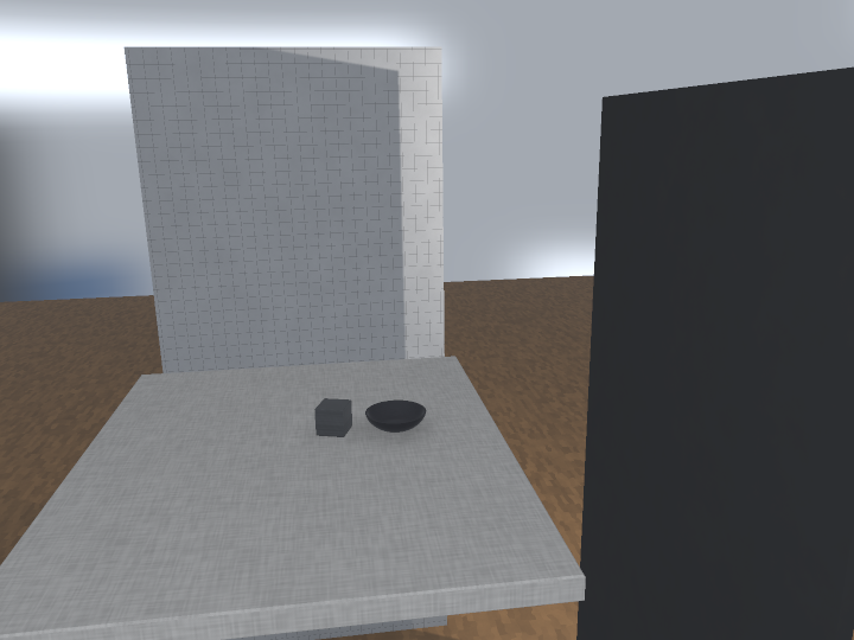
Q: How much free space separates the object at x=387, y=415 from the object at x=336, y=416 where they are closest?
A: 2.0 cm
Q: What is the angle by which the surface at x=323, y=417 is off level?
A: 90 degrees
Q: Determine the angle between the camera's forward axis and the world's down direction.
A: 75 degrees
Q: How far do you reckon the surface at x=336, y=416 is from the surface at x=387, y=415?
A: 9.4 cm
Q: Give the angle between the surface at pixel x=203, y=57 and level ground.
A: 90 degrees
